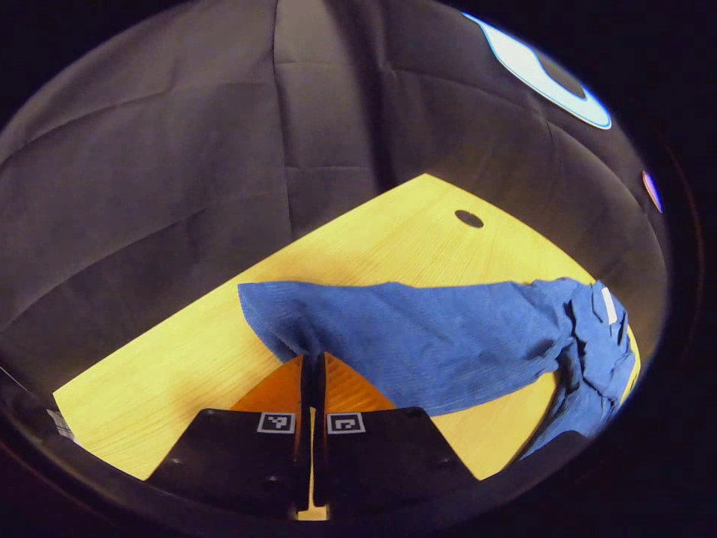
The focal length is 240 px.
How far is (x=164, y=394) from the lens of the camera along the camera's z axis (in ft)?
0.359

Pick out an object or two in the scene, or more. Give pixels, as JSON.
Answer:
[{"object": "wooden table", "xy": [184, 373]}]

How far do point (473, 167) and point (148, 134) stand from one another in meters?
0.591

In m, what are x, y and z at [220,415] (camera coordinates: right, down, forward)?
(-0.045, 0.059, 0.058)

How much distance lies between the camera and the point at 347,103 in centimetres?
38.5

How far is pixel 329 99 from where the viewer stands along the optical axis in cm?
37.2

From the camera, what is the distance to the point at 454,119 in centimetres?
34.9

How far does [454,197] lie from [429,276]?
267 millimetres

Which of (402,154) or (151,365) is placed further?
(402,154)

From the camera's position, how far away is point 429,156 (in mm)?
444

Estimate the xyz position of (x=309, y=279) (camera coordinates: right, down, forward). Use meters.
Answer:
(-0.046, 0.011, 0.221)

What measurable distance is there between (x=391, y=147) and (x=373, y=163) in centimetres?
6.4

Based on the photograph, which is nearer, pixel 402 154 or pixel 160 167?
pixel 160 167

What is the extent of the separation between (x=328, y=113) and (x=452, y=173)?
0.291m

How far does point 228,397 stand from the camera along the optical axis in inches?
4.98

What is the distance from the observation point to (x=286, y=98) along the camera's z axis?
1.131ft

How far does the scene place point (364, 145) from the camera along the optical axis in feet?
1.545

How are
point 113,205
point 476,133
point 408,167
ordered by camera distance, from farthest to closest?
point 408,167 > point 476,133 > point 113,205
